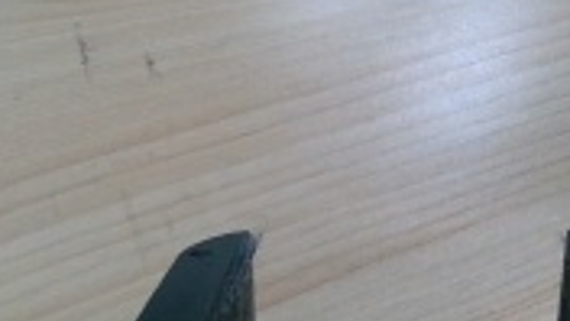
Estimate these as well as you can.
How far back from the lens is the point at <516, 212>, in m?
0.189
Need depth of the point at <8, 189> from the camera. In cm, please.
21.1
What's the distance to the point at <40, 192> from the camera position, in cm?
20.9
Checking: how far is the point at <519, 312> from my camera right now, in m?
0.163
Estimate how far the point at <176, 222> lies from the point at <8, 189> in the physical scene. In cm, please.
5.3
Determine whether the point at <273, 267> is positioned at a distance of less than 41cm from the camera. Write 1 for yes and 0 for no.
1
